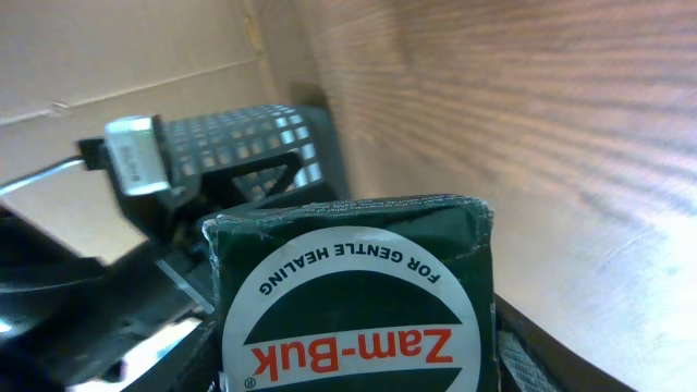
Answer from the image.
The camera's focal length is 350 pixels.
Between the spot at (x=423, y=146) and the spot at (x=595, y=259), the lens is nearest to the spot at (x=595, y=259).
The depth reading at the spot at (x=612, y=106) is 7 in.
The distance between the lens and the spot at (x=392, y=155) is 16 in.
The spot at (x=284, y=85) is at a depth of 28 in.
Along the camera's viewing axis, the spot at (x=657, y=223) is 7 in out.
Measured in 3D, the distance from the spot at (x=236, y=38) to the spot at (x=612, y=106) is 32 in.
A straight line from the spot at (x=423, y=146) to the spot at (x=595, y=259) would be 7 in long.
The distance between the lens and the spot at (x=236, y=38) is 32 in.
